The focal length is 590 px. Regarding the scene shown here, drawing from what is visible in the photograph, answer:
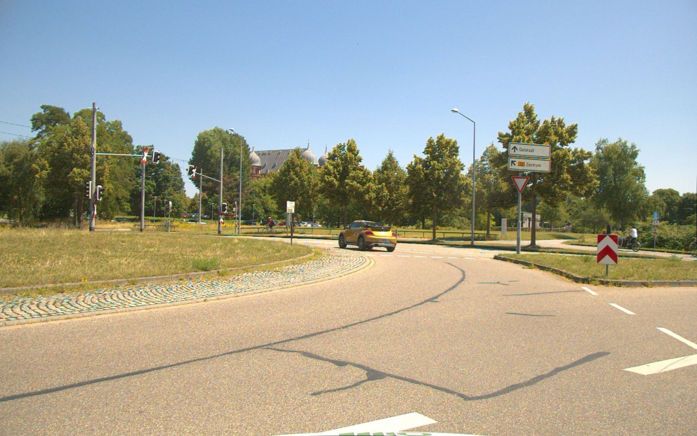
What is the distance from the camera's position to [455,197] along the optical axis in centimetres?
5025

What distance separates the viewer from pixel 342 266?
17.0m

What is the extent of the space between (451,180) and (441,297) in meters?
39.4

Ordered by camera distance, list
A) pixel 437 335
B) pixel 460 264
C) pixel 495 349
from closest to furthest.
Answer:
pixel 495 349 < pixel 437 335 < pixel 460 264

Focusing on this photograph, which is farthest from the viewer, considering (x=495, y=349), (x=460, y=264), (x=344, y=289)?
(x=460, y=264)

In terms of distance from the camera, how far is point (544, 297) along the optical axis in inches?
473

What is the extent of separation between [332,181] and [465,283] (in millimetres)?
41917

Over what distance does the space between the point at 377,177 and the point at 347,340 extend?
57274 millimetres

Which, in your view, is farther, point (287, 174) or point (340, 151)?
point (287, 174)

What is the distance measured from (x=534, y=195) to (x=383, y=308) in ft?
122

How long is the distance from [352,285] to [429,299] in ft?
7.44

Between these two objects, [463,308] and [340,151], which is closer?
[463,308]

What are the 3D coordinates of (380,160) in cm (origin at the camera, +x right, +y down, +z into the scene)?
(295, -573, 6465)

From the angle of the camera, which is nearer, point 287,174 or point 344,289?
point 344,289

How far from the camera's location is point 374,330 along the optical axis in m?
7.97

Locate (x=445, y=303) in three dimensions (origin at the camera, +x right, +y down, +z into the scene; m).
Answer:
(1.67, 1.55, 10.73)

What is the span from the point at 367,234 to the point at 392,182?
35168 mm

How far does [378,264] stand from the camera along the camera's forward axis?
19.1 m

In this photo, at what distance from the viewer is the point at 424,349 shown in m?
6.84

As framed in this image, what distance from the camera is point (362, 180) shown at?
58096mm

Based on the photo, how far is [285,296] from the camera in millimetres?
10859

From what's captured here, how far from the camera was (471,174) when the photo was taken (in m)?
57.8

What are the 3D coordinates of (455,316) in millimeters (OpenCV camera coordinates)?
(1586, 1535, 9231)
